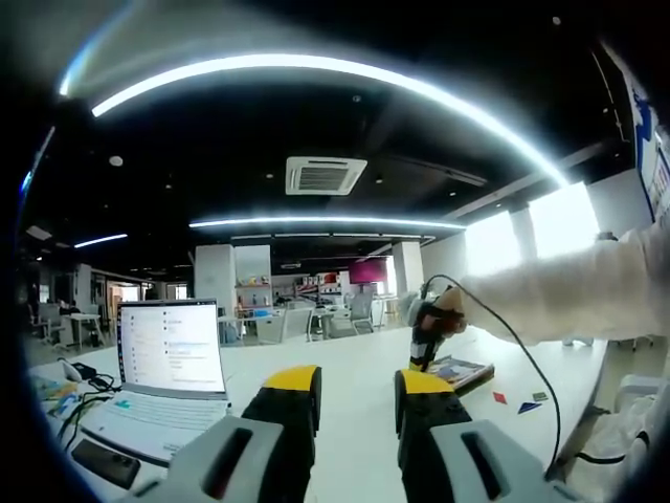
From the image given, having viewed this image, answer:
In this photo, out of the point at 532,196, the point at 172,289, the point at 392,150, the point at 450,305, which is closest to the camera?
the point at 450,305

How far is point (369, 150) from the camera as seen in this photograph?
242.3cm

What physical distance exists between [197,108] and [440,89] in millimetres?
2207

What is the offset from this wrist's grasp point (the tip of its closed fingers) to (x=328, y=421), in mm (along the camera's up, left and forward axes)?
(-248, 39, 229)

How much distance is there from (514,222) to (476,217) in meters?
0.891

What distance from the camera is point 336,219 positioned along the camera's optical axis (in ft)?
12.990

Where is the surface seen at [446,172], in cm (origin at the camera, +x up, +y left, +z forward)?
(141.3, -144.9, 288.7)

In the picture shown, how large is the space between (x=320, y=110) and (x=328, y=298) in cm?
342.1

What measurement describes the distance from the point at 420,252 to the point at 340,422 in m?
5.092

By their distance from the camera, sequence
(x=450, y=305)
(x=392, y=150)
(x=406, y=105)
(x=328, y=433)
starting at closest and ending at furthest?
(x=328, y=433) < (x=450, y=305) < (x=406, y=105) < (x=392, y=150)

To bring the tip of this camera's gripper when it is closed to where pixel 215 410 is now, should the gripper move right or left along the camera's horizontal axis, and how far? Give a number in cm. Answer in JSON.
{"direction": "left", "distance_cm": 28.1}

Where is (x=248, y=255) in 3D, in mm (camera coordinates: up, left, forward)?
(218, 1859, 3804)

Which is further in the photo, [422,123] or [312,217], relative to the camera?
[312,217]

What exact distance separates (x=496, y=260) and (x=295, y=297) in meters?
4.288

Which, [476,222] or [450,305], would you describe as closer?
[450,305]

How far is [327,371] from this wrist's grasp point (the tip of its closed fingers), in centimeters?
61.4

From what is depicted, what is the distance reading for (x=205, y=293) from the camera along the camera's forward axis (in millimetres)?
4252

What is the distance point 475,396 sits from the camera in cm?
35.5

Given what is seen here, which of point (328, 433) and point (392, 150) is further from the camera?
point (392, 150)

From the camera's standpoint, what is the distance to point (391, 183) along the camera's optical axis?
3164 millimetres

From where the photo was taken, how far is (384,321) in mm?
4746

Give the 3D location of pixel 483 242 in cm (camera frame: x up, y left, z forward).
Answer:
(52.5, -287.6, 415.7)

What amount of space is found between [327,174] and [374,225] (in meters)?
2.188

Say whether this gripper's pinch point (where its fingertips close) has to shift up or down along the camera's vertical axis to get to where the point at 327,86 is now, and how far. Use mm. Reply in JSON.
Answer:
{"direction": "up", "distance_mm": 1655}

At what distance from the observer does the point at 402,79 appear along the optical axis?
1.251 metres

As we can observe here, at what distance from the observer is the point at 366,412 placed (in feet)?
1.252

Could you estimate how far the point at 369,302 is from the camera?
3.070 meters
